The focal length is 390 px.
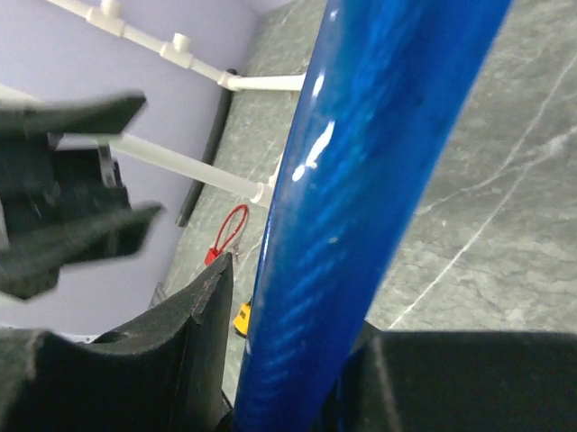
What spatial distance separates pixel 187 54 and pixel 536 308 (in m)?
0.779

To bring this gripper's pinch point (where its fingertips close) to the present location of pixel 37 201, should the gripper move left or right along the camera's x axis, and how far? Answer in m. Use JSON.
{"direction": "left", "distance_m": 0.169}

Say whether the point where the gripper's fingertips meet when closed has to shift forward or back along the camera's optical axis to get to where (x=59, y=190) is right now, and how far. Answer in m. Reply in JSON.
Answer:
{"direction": "forward", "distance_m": 0.136}

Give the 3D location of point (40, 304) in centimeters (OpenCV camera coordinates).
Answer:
(-55.1, 19.7, 84.4)

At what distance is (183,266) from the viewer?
2.885ft

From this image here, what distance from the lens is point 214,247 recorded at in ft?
2.470

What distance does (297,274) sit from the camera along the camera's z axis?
62 millimetres

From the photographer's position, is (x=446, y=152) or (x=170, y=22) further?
(x=170, y=22)

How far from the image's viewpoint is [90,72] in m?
0.785

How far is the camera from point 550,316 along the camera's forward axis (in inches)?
11.37

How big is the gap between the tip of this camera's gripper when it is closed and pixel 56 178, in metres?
0.216

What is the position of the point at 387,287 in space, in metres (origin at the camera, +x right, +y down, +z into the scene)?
(0.103, 0.075, 0.412)

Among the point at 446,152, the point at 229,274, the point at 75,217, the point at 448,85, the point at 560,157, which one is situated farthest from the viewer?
the point at 446,152

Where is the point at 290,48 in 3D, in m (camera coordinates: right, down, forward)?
(0.004, -0.324, 0.751)

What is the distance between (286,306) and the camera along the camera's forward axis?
0.064 metres

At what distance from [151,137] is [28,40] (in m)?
0.288

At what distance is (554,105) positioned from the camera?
327mm

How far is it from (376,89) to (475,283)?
1.091 feet

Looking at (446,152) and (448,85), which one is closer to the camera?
(448,85)

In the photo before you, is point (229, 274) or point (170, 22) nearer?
point (229, 274)

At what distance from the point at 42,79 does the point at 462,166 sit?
0.779 meters

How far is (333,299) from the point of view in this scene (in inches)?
2.45

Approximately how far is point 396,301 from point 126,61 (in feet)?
2.429

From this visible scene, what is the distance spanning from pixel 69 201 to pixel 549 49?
41.8cm

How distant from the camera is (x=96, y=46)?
0.778 meters

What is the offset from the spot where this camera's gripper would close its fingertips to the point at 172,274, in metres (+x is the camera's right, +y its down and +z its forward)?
(-0.266, 0.121, 0.775)

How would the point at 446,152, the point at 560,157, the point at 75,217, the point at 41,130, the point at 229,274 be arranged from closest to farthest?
1. the point at 229,274
2. the point at 41,130
3. the point at 75,217
4. the point at 560,157
5. the point at 446,152
